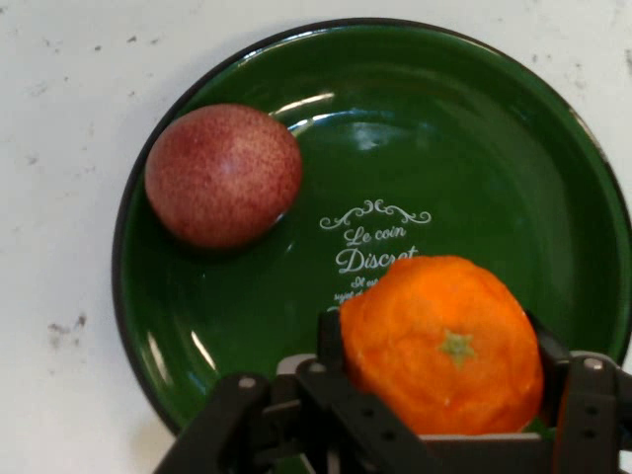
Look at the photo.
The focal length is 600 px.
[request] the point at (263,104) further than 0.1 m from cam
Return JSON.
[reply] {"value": true}
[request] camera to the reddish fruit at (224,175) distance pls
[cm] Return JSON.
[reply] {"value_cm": 23.5}
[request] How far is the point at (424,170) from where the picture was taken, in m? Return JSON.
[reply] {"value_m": 0.299}
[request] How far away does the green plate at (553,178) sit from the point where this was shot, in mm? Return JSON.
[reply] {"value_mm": 290}
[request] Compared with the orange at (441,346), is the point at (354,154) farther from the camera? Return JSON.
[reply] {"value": true}
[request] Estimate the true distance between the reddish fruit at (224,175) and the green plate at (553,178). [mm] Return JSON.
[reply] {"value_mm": 160}
